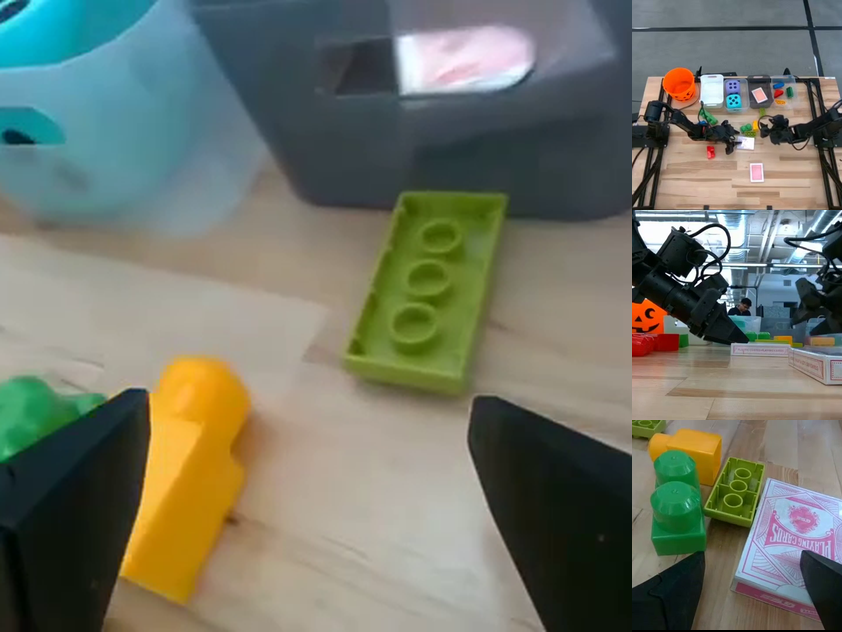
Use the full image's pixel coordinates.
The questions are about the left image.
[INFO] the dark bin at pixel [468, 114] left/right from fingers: Right 5 cm.
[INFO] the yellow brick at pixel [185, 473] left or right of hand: Left.
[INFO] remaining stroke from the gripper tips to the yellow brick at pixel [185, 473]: 2 cm.
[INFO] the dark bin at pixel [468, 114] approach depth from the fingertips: 7 cm.
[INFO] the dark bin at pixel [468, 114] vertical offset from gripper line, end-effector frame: Up 5 cm.
